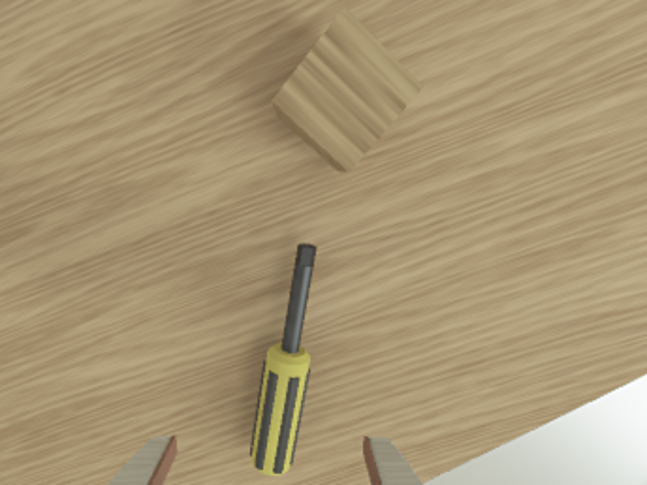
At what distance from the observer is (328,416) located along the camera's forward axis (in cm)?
22.5

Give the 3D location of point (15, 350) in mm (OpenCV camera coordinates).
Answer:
(-177, 62, 203)

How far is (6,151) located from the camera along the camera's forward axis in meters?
0.186

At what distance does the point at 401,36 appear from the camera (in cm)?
19.5

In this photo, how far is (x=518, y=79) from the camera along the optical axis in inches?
7.96

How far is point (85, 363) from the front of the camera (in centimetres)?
20.7

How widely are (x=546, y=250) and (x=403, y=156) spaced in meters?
0.089

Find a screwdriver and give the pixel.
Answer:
[284,380]

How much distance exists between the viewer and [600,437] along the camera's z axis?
240 mm

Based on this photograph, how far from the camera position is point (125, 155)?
0.192 metres

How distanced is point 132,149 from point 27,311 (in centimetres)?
10.9

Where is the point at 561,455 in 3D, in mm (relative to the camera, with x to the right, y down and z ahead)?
(139, 129, 240)

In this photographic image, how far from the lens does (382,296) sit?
0.215 meters

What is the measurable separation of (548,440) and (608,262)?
0.354 ft
